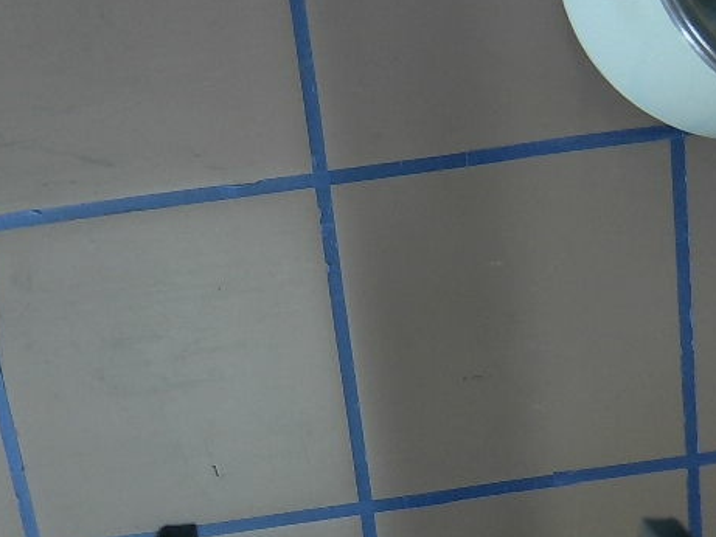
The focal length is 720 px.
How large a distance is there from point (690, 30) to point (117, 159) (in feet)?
1.127

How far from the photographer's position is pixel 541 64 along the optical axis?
18.51 inches

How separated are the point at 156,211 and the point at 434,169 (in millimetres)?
187

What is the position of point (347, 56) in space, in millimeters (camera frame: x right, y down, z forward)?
(-7, -137, 466)

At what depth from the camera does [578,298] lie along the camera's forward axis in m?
0.497

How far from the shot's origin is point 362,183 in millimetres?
479

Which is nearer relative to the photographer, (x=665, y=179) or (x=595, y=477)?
(x=665, y=179)

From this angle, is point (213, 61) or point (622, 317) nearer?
point (213, 61)

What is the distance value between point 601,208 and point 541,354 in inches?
4.27

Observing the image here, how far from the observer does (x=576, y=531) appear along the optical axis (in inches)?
20.67

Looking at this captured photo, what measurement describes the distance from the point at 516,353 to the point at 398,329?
0.085 metres

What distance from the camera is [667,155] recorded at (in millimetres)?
483

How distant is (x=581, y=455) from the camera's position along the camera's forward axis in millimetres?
516

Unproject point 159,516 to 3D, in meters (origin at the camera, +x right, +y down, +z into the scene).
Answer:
(-0.142, 0.177, 0.512)

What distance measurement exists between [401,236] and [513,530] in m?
0.232

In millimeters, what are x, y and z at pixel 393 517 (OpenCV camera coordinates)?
(26, 181, 518)

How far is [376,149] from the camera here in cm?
47.6

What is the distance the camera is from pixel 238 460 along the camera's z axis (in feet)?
1.664

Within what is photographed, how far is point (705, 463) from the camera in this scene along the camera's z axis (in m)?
0.520

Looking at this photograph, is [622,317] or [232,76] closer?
[232,76]

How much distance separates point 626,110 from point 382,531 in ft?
1.113
